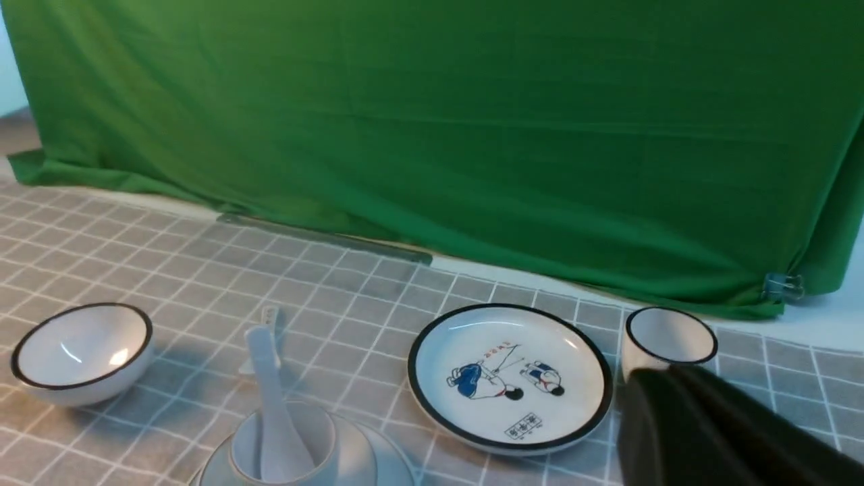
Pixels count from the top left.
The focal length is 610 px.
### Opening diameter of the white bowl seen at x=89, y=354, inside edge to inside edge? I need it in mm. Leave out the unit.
102

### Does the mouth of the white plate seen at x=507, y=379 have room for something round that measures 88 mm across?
Yes.

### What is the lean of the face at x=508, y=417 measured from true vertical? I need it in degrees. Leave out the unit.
88

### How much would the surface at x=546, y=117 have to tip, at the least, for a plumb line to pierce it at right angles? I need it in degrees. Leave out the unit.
88

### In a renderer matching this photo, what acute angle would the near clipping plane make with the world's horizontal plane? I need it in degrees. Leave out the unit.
56

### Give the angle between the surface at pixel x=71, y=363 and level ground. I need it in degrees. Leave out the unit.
28

